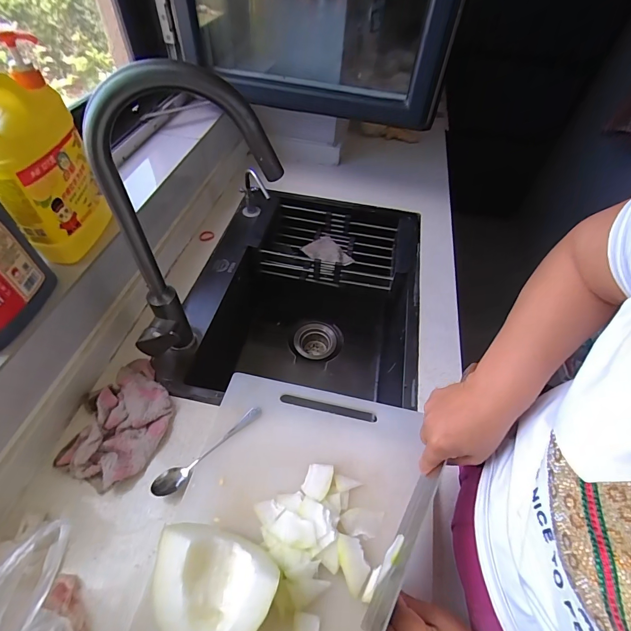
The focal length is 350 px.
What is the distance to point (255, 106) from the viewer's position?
2.837 feet

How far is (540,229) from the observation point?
5.677 ft

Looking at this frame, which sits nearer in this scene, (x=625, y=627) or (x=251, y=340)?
(x=625, y=627)

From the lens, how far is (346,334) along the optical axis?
3.436ft

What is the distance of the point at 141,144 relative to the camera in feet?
2.67

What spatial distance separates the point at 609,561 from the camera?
194 millimetres

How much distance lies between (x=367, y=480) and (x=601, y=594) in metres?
0.31

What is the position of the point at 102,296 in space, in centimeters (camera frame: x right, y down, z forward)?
(-35.4, -3.2, 58.2)

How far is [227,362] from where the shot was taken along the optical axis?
0.98 m

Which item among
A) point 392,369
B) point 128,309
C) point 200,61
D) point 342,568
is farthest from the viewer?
point 200,61

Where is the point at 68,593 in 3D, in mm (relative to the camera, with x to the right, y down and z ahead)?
(-273, 308, 388)

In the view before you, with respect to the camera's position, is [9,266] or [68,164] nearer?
[9,266]

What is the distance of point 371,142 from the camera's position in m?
1.13

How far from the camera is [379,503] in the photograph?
45.7 cm

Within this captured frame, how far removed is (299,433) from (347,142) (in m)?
0.93

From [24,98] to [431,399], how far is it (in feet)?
1.99

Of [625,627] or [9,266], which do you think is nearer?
[625,627]

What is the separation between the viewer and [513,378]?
369 mm

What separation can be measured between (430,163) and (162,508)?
47.28 inches

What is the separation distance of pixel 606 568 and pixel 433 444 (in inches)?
6.97

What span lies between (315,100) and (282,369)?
62.1 centimetres

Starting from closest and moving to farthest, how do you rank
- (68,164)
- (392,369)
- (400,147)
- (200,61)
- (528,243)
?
(68,164) < (392,369) < (200,61) < (400,147) < (528,243)

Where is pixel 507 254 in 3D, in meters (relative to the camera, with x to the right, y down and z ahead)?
(0.959, -0.306, 1.757)
